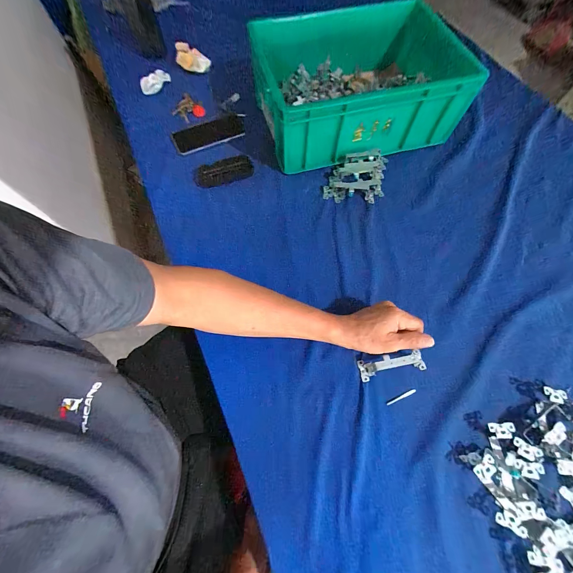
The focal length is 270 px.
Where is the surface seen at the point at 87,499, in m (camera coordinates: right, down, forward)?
(-0.147, 0.157, 0.200)

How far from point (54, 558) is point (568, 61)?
2984 millimetres

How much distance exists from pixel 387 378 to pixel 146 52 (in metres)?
1.02

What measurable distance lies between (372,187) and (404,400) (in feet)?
1.33

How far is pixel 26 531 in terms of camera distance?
0.16 metres

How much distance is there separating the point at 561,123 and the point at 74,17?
5.328 feet

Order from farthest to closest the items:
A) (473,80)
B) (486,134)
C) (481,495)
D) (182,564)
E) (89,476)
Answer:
(486,134)
(473,80)
(182,564)
(481,495)
(89,476)

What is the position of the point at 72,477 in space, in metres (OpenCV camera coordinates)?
(-0.149, 0.133, 0.188)

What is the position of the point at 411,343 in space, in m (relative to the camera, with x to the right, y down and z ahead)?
(0.177, 0.081, 0.384)

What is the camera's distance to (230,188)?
0.59 m

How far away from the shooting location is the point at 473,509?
36.1cm

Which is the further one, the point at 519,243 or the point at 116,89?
the point at 116,89

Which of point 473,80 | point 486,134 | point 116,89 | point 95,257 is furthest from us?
point 116,89

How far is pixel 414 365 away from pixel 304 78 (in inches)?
26.49

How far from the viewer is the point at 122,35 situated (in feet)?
2.35

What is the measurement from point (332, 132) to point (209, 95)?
1.339 feet

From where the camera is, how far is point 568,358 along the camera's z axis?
0.43 metres

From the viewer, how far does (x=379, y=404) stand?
414 mm

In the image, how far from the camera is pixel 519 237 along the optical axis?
0.54m

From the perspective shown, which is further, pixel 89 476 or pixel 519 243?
pixel 519 243

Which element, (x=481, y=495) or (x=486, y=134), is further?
(x=486, y=134)

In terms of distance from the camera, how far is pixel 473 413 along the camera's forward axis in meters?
0.41

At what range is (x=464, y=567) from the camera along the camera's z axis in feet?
1.14
